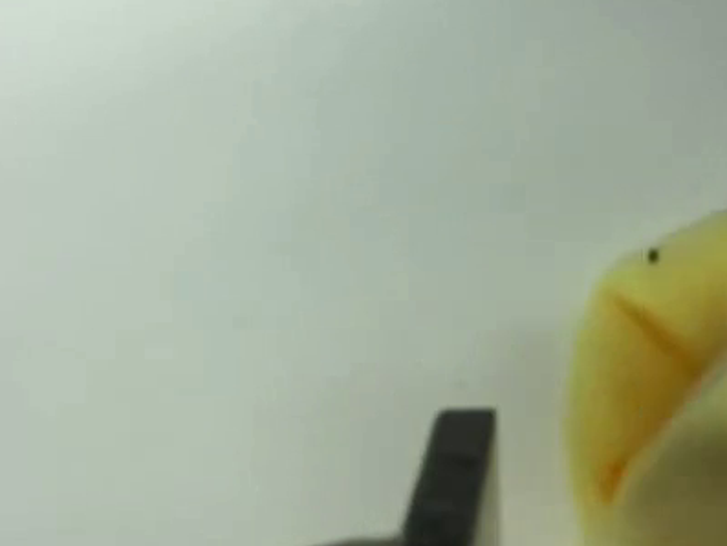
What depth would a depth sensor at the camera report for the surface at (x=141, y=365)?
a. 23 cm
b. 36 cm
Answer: a.
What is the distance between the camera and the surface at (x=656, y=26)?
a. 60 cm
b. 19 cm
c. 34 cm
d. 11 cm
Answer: b.
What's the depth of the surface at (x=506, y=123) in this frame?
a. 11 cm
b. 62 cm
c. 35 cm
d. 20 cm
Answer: d.
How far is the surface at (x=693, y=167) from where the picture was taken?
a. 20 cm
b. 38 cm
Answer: a.
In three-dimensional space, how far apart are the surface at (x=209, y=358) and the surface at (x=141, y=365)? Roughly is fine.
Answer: 1 cm
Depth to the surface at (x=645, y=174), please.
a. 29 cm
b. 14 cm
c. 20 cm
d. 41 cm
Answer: c.
